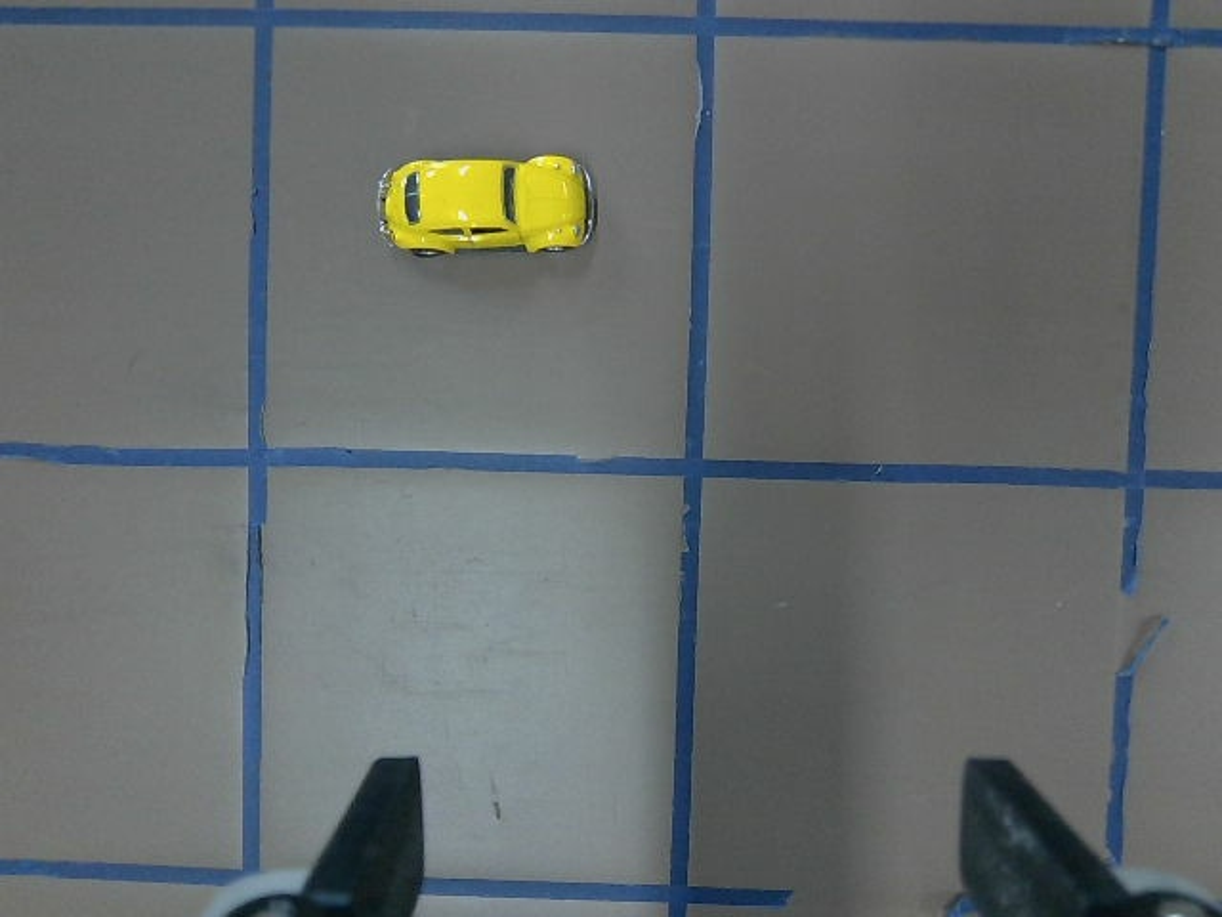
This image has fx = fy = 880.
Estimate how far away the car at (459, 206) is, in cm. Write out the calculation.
Physical size ~ 11.6 cm
Opposite edges: (378, 210), (595, 201)
Size in pixels = sqrt((595 - 378)**2 + (210 - 201)**2) = 217 px
Depth = focal length * physical size / size in pixels = 880 * 11.6 / 217 = 47.0 cm
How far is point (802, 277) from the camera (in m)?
0.481
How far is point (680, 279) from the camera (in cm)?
48.3
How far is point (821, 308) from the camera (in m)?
0.482
